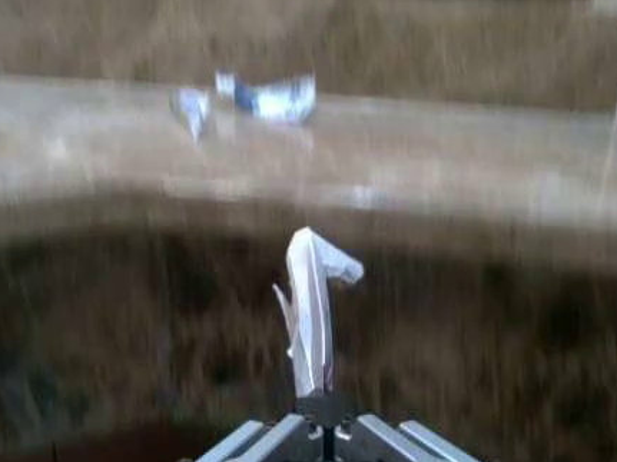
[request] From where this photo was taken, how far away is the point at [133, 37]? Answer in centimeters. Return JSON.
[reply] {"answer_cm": 68.4}
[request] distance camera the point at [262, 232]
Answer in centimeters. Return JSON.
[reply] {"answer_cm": 36.7}
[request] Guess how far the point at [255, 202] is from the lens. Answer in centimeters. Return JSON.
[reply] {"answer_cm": 36.0}
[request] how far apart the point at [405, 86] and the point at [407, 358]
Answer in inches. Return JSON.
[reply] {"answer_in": 14.3}
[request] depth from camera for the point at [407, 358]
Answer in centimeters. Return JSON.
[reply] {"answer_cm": 38.3}
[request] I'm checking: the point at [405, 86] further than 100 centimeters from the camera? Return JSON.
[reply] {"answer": false}
